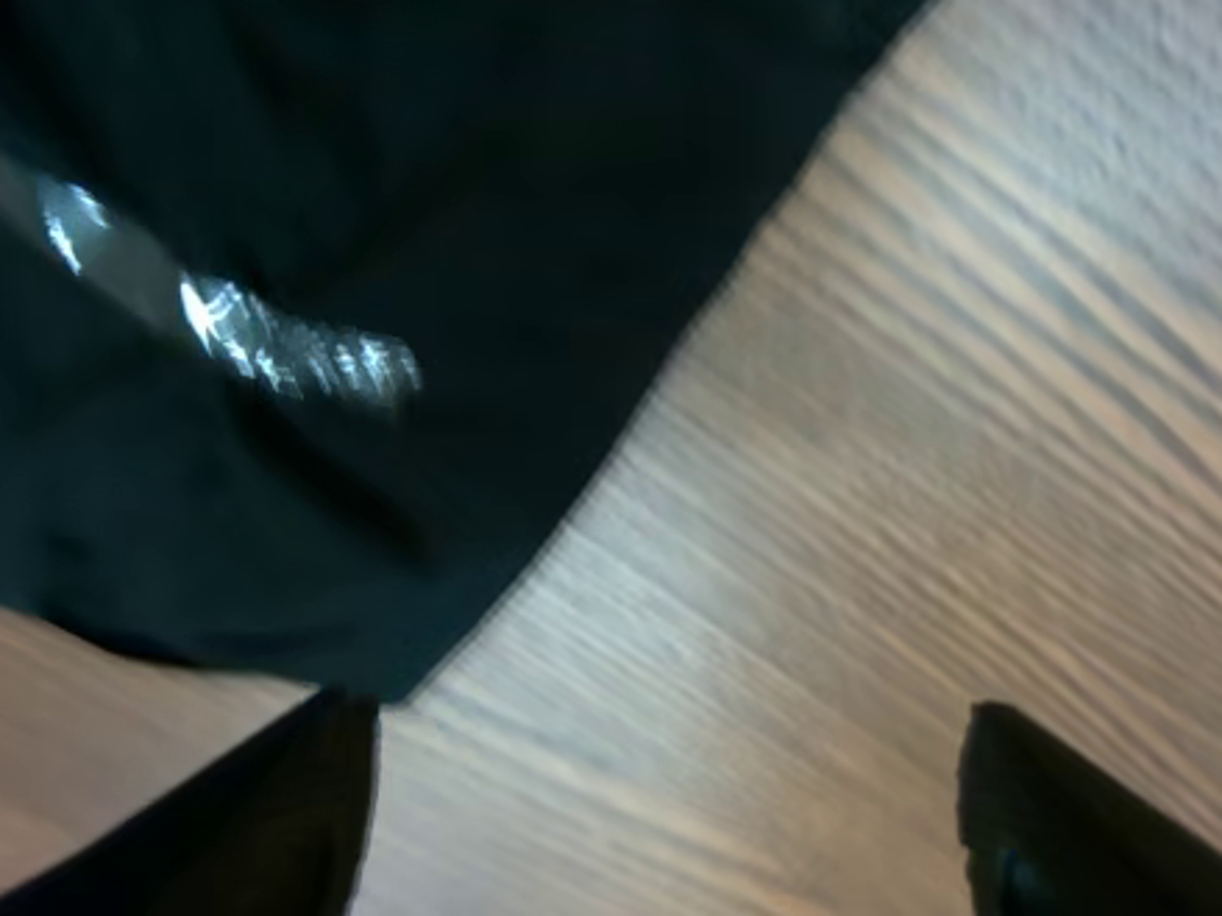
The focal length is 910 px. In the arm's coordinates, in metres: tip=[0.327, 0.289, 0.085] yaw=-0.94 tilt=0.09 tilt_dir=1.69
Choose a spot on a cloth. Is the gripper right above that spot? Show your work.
Cloth: at (452, 123)
Going straight down, the gripper lands at: (700, 402)
Error right in the image ≈ -0.045 m
Error up in the image ≈ 0.052 m
Image right, in the arm's axes = (cos(yaw), sin(yaw)) = (cos(-0.94), sin(-0.94)) = (0.590, -0.808)
Image up, in the arm's axes = (-sin(yaw), cos(yaw)) = (0.808, 0.590)
Move = error right × image right + error up × image up = -0.045 × (0.590, -0.808) + 0.052 × (0.808, 0.590) = (0.015, 0.067) m
New position = tip + move = (0.327, 0.289) + (0.015, 0.067) = (0.342, 0.356) m
Distance to move = √(0.015² + 0.067²) = 0.069 m
Lined up (within 0.02 m)? 0.069 ≥ 0.02, so no
